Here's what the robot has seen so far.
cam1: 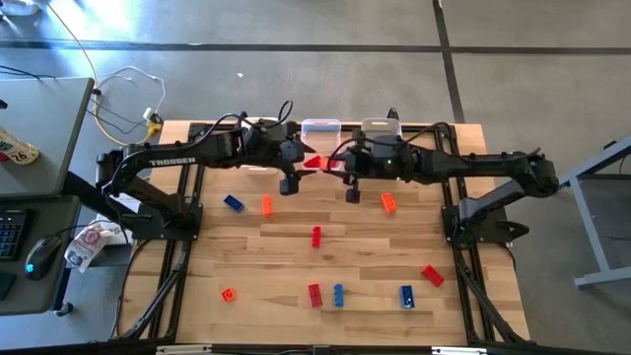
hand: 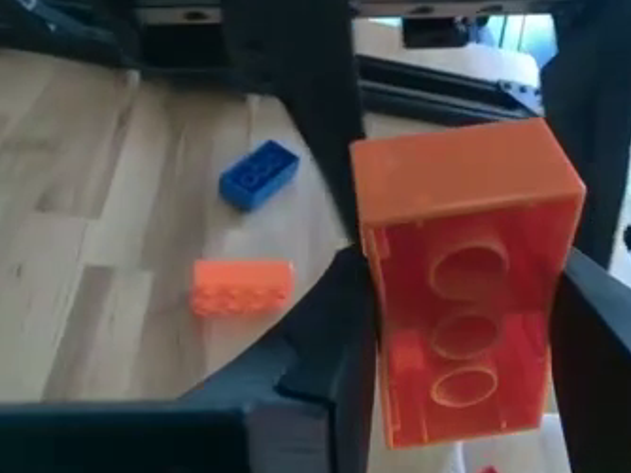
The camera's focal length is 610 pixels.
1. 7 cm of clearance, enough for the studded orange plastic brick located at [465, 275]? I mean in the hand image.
Yes.
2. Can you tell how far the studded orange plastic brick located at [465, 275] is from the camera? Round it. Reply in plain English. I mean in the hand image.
Estimated at 9 cm.
